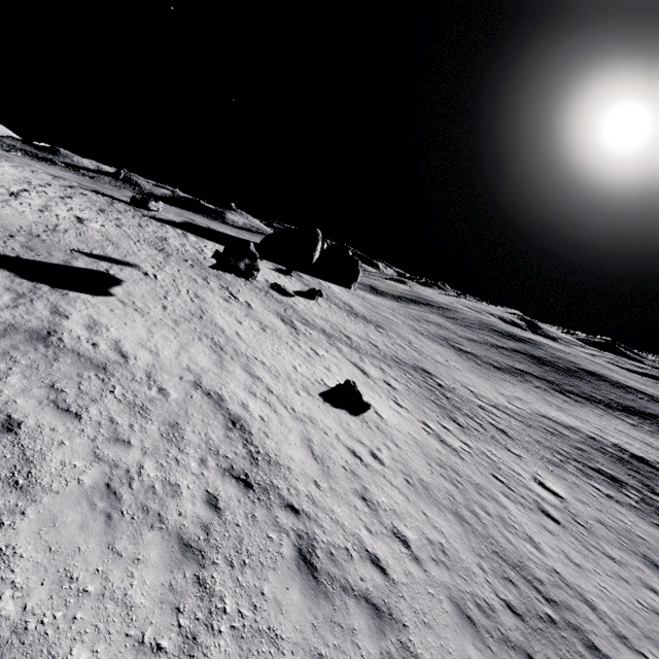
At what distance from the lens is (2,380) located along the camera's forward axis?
7.27m

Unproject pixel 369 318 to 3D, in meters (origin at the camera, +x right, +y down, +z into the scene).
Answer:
(5.24, -1.43, 43.59)

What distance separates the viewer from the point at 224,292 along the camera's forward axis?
2189 centimetres

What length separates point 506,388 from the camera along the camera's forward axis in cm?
3628

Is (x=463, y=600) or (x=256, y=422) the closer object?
(x=463, y=600)

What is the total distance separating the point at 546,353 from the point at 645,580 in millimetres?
60382

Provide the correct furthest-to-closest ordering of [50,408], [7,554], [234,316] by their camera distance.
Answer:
[234,316], [50,408], [7,554]

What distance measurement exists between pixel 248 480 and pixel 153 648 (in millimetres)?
3731

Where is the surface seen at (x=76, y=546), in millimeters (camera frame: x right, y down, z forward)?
(-3998, 3428, 5211)

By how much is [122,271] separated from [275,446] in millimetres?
12640

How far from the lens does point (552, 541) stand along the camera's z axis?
12719 millimetres

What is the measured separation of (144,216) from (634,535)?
4079 cm

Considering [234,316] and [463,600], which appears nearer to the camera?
[463,600]

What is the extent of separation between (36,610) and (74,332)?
25.8 ft

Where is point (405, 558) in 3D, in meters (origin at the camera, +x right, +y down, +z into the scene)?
(1.95, 5.90, 8.48)

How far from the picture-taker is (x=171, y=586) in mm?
5387

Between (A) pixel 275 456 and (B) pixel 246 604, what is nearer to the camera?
(B) pixel 246 604

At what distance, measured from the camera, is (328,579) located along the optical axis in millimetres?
6922

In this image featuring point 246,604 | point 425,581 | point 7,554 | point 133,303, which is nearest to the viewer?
point 7,554

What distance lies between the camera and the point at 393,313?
56.9 m

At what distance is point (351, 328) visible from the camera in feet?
107

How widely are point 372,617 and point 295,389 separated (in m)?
8.57

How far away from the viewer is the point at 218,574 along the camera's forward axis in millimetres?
5926
